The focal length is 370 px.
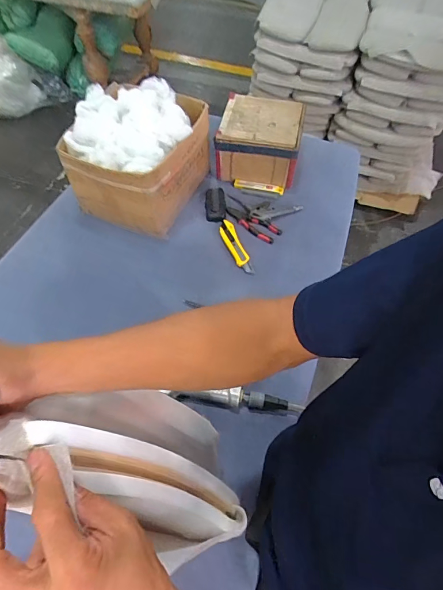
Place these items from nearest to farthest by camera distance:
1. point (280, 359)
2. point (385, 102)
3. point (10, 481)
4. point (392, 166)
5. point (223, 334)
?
point (10, 481) < point (223, 334) < point (280, 359) < point (385, 102) < point (392, 166)

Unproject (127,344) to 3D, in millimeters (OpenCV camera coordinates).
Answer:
(-80, 42, 315)

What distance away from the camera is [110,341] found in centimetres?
31.1

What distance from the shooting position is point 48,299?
824mm

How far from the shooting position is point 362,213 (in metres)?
1.89

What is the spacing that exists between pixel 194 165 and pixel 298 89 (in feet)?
3.26

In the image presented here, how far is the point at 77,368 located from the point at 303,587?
13.68 inches

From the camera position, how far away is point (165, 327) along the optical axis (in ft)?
1.09

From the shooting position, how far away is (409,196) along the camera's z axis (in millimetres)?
1894

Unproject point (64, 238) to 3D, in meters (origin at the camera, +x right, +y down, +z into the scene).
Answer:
(-0.370, -0.132, 0.870)

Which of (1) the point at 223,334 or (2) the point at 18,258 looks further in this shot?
(2) the point at 18,258

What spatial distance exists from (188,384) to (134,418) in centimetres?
8.6

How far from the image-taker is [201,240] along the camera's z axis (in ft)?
2.97

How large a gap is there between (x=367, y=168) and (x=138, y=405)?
1.71 m

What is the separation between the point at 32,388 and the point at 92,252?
61.7 cm

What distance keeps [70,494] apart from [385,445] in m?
0.22

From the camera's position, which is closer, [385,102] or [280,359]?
[280,359]

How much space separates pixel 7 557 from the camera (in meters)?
0.20

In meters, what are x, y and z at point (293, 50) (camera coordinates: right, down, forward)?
(0.283, -0.965, 1.455)

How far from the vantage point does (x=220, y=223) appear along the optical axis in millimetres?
930

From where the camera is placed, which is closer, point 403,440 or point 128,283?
point 403,440

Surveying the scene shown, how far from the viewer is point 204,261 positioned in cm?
86.1

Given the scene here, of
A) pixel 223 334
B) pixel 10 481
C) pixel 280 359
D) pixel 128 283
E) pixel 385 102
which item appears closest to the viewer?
pixel 10 481
